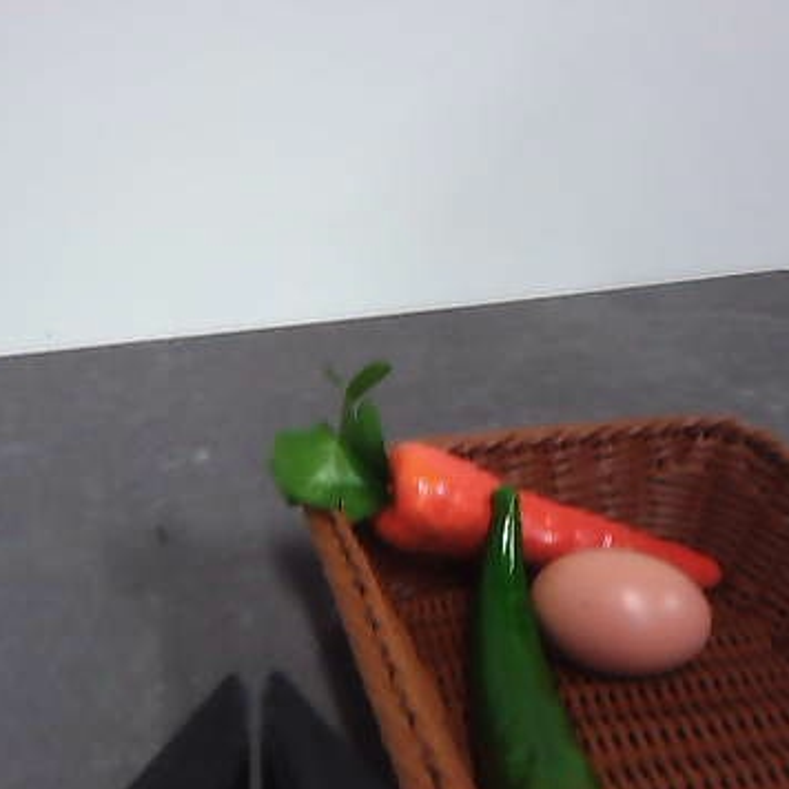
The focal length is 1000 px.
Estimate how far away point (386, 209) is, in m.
0.744
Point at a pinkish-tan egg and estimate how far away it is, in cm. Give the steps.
Pixel: (617, 608)
Opposite edges: (537, 611), (710, 611)
Size in pixels = 710 - 537 = 173 px
Real size: about 5.7 cm
Distance = focal length * real size / size in pixels = 1000 * 5.7 / 173 = 32.9 cm
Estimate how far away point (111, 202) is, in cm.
69.9
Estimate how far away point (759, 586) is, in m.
0.396
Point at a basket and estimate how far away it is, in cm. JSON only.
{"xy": [774, 774], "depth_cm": 32.1}
